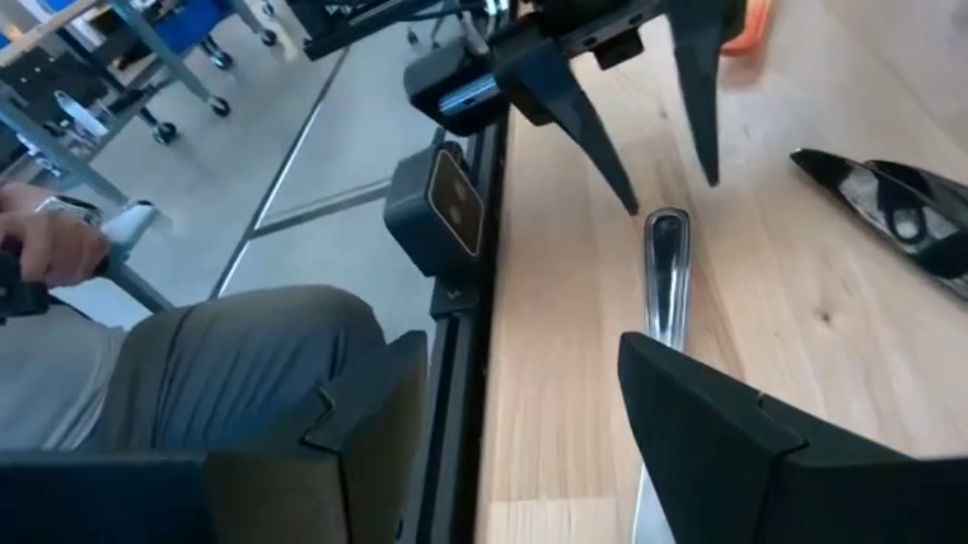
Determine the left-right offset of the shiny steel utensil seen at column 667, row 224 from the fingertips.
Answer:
Right 7.1 cm.
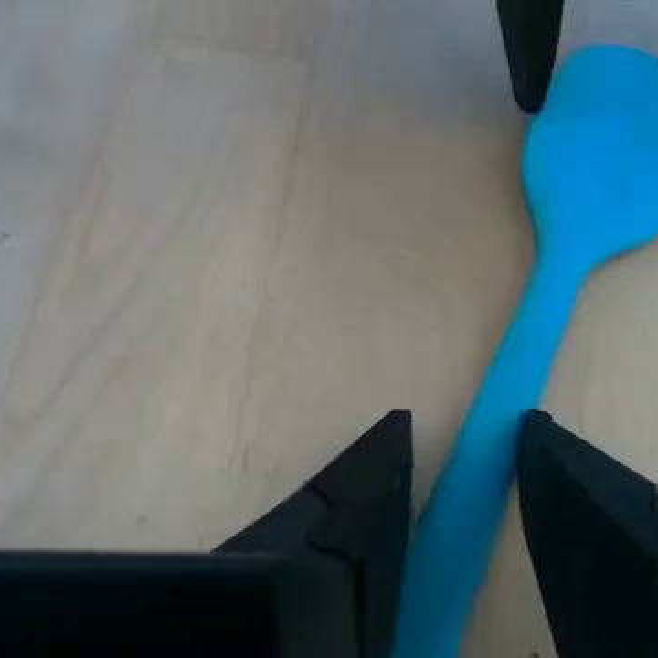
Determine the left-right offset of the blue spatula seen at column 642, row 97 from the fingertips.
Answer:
Right 4.5 cm.
